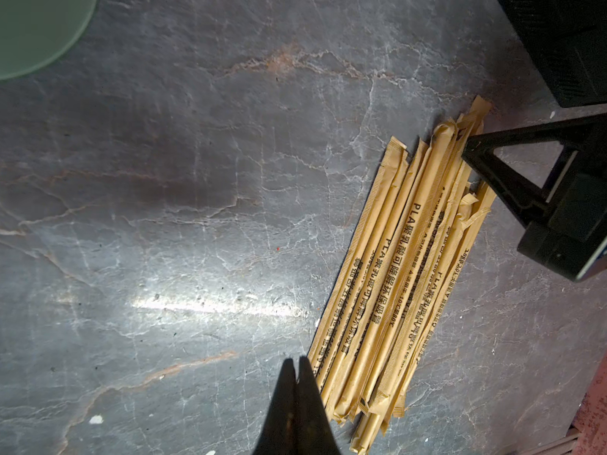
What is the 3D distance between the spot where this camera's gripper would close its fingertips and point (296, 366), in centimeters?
10.8

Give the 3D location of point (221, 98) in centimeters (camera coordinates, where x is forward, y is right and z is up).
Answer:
(12.9, -4.2, 6.2)

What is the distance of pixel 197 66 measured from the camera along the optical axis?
12.2cm

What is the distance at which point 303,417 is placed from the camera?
6.7cm

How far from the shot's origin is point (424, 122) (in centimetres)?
18.8

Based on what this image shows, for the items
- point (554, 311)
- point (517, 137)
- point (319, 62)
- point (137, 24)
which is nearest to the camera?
point (137, 24)

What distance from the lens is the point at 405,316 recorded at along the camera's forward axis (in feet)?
0.710

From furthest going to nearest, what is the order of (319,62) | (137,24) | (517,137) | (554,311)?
(554,311) → (517,137) → (319,62) → (137,24)

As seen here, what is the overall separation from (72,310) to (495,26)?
1.057 feet

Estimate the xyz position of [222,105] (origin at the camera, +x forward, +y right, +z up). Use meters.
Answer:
(0.130, -0.042, 0.059)

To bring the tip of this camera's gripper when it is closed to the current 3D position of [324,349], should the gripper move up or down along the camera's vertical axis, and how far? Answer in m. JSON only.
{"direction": "down", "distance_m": 0.038}

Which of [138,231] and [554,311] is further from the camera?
[554,311]

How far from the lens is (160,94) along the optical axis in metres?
0.118

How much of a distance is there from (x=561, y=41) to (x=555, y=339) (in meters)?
0.381

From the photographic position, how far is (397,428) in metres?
0.270

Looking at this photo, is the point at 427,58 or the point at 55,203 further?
the point at 427,58

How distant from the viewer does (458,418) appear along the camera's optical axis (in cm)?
32.1

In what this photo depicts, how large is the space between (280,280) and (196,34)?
133 mm

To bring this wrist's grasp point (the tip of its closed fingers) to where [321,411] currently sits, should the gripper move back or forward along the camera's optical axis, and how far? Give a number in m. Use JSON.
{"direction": "back", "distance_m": 0.026}

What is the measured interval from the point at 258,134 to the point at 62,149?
89 millimetres

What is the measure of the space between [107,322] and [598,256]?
0.242m

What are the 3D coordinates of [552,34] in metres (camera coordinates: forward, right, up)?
(0.193, 0.183, 0.134)

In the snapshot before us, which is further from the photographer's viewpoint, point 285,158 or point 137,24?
point 285,158

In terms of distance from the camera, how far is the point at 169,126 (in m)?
0.123

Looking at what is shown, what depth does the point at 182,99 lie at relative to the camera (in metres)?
0.122

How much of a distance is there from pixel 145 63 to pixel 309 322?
0.564ft

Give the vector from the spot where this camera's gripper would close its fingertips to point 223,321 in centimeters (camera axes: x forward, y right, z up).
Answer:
(6.4, -4.8, -0.5)
